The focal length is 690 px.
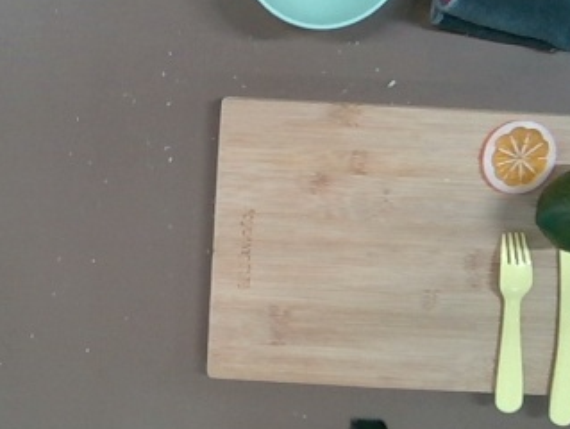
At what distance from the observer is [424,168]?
1.830 feet

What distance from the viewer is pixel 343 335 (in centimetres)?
59.2

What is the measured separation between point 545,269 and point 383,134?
17.5 centimetres

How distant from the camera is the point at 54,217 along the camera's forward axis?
0.556 meters

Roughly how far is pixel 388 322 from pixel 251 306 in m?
0.115

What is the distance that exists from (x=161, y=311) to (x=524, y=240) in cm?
30.1

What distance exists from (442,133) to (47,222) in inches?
12.79

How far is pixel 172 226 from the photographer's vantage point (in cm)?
56.6

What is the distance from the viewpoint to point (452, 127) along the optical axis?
0.551 metres

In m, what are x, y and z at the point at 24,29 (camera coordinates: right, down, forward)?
(-0.203, -0.145, 0.514)

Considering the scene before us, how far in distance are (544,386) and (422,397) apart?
100 millimetres

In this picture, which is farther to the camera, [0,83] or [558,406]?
[558,406]

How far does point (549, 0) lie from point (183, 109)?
0.930ft

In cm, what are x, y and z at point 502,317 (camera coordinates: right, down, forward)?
(17.7, 8.4, 59.8)

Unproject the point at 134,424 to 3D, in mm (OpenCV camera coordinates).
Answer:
(-134, 187, 612)

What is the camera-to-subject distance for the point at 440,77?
0.553m

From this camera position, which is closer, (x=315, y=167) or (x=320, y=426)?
(x=315, y=167)

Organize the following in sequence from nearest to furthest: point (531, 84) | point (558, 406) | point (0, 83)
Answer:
point (0, 83) → point (531, 84) → point (558, 406)

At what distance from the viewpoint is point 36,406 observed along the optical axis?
0.600 metres

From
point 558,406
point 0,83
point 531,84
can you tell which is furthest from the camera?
point 558,406

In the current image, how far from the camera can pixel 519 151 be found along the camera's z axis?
0.556 metres

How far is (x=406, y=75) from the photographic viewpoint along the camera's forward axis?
551 millimetres

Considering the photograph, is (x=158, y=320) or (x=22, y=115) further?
(x=158, y=320)
